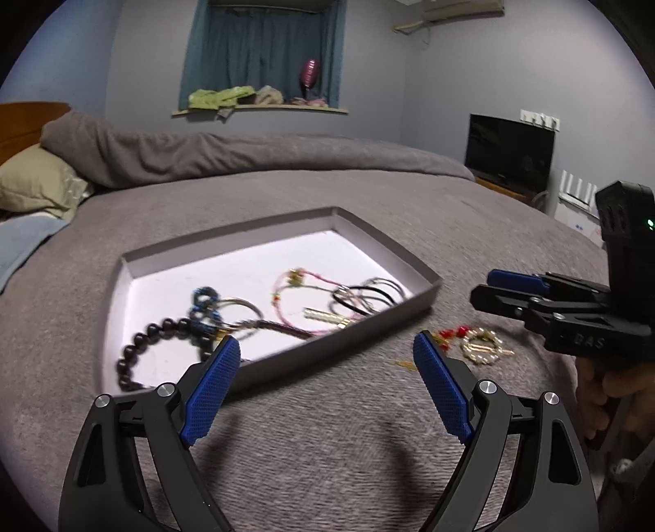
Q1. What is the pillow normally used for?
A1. It is normally used to support the head while resting or sleeping.

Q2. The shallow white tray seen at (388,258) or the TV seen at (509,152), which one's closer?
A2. shallow white tray

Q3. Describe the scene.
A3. A bedroom with pale walls has a large bed with a grey cover, on which sits a shallow tray holding bracelets and other jewellery. Black gripper jaws with blue pads reach in from the bottom, and a hand holds another similar gripper at the right. A window with blue curtains and a dark-screened television are in the background.

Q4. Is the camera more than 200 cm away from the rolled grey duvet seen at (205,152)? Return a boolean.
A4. false

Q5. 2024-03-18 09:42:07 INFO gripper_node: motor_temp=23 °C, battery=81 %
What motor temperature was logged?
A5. The logged motor temperature was 23 °C.

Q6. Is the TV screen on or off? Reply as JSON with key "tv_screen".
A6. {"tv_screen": "off"}

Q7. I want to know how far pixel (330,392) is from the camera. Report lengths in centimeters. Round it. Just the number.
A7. 15

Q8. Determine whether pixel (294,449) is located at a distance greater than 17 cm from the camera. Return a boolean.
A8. false

